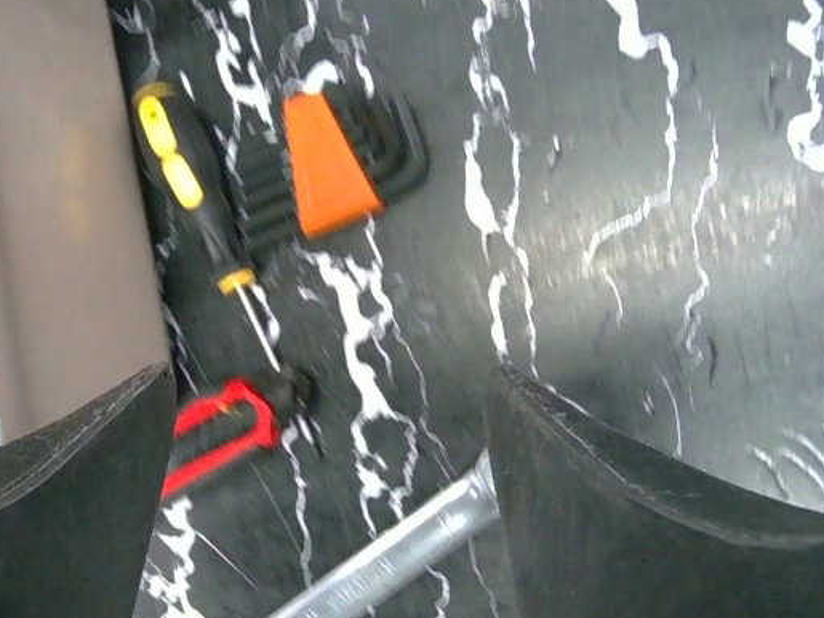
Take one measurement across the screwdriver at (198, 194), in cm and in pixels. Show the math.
Actual span ≈ 12.4 cm
Edge pixels: (147, 86), (282, 372)
Span in the image = √((282 - 147)² + (372 - 86)²) = 316 px
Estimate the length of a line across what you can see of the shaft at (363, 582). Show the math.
Actual span ≈ 1.9 cm
Edge pixels: (346, 560), (378, 602)
Span in the image = √((378 - 346)² + (602 - 560)²) = 53 px
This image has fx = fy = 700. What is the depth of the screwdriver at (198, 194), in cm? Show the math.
Depth = focal length · actual span / span in the image = 700 · 12.4 / 316 = 27.5 cm
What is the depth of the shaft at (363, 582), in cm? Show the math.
Depth = focal length · actual span / span in the image = 700 · 1.9 / 53 = 25.1 cm
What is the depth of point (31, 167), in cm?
21.6
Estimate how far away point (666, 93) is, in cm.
21.9
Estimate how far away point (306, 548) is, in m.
0.264
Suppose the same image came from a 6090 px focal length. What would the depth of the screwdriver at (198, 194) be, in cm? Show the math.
Depth = focal length · actual span / span in the image = 6090 · 12.4 / 316 = 239.0 cm
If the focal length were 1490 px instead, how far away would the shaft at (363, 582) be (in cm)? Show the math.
Depth = focal length · actual span / span in the image = 1490 · 1.9 / 53 = 53.4 cm
